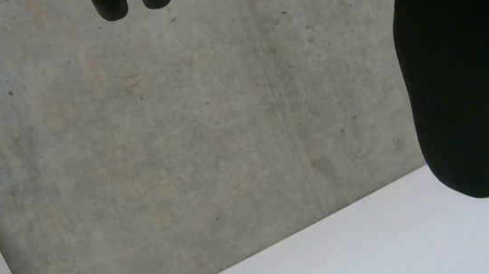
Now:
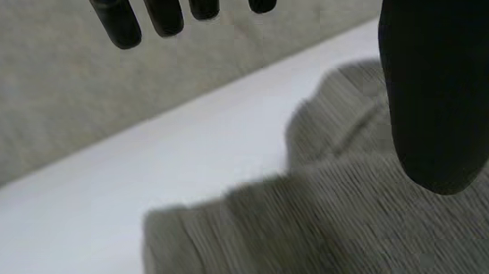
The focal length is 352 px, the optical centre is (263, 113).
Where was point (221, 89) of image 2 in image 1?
[301, 233]
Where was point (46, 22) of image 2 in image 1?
[134, 176]
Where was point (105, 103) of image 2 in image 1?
[184, 252]
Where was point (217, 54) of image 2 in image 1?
[296, 196]
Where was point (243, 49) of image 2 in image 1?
[323, 188]
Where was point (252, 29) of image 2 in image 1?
[331, 167]
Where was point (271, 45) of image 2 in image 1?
[351, 182]
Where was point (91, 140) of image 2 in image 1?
out of view
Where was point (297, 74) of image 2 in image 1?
[385, 220]
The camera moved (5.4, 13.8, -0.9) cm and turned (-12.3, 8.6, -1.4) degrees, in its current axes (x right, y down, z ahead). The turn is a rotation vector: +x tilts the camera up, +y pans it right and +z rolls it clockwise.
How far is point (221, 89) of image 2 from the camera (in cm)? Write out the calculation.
Match in image 1: (301, 233)
Lens distortion: small
Without the rotation = (301, 233) rotated by (12.3, -8.6, 1.4) degrees = (245, 153)
Parallax in y = 153 − 89 = 64 px
Pixels from centre = 153 − 113 = 40 px
Depth = (focal length × move down − pixels from centre × move ahead) / parallax = (352 × 13.8 − 40 × (-0.9)) / 64 = (4857.6 − (-36)) / 64 = 4893.6 / 64 = 76.5 cm
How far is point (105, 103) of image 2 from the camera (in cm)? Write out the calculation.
Match in image 1: (184, 252)
Lens distortion: small
Without the rotation = (184, 252) rotated by (12.3, -8.6, 1.4) degrees = (130, 172)
Parallax in y = 172 − 103 = 69 px
Pixels from centre = 172 − 113 = 59 px
Depth = (focal length × move down − pixels from centre × move ahead) / parallax = (352 × 13.8 − 59 × (-0.9)) / 69 = (4857.6 − (-53.1)) / 69 = 4910.7 / 69 = 71.2 cm
